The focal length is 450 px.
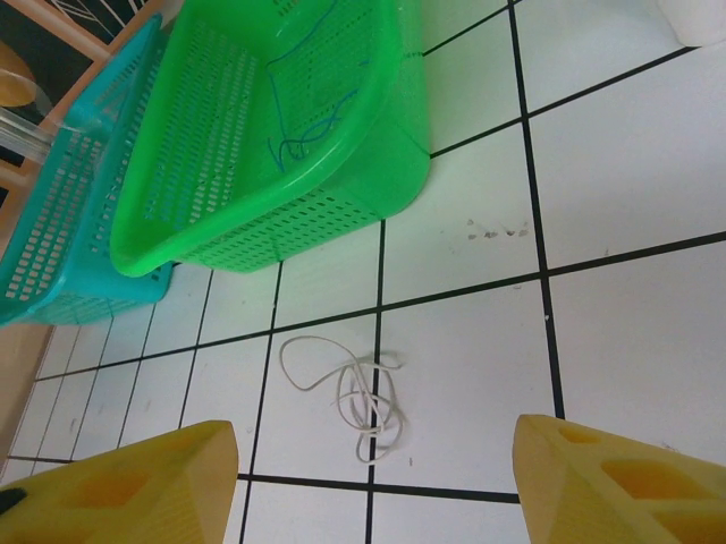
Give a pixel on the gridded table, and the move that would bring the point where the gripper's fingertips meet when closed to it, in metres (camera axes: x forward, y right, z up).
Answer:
(635, 193), offset (0.110, 0.123, 0.073)

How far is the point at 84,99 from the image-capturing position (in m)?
0.616

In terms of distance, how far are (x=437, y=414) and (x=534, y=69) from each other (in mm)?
208

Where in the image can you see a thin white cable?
(356, 398)

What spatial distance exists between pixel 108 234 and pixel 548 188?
37.2 cm

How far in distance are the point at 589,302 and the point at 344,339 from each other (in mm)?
144

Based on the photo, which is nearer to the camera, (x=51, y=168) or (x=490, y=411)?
(x=490, y=411)

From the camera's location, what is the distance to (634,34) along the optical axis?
232 millimetres

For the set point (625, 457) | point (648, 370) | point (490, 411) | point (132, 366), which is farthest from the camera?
point (132, 366)

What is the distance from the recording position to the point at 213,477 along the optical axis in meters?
0.082

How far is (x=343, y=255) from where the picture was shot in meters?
0.314

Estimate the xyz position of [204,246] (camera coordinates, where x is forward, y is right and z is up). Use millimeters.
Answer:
(295, -104, 20)

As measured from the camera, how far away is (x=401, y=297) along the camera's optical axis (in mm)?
268

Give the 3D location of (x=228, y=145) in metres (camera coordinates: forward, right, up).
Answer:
(0.429, -0.129, 0.126)

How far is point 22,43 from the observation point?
59.2 centimetres

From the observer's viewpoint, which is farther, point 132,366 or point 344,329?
point 132,366

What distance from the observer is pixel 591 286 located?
201 mm

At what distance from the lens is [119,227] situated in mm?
338

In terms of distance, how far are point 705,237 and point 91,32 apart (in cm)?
69.1
